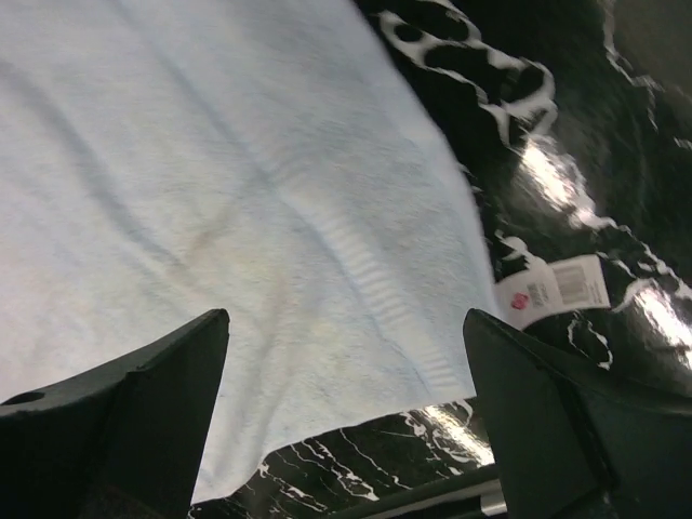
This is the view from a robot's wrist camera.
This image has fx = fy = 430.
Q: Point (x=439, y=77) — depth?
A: The depth is 6.7 in.
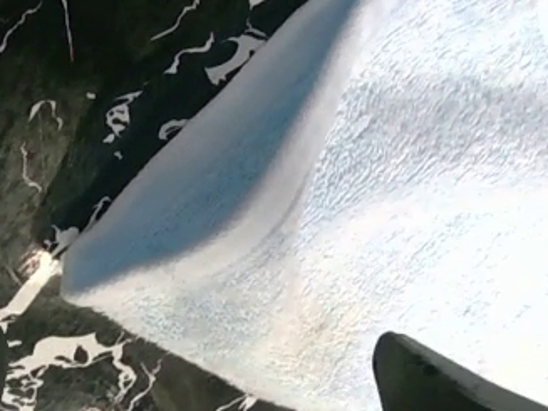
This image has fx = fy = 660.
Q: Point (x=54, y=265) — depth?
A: The depth is 6.4 in.
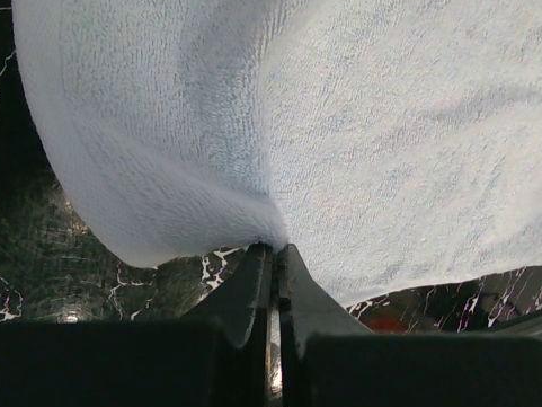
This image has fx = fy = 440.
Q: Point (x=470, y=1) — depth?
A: The depth is 8.6 in.
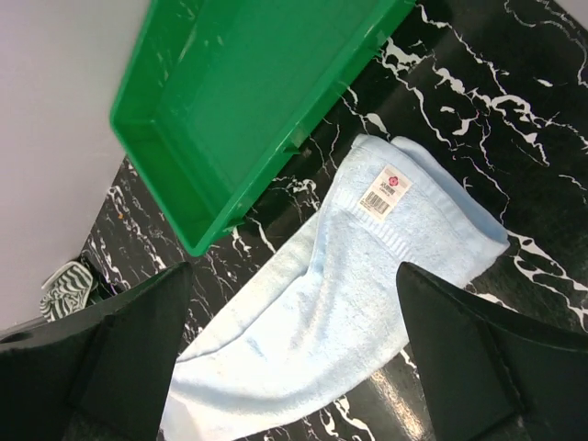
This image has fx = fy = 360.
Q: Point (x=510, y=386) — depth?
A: The depth is 2.8 in.
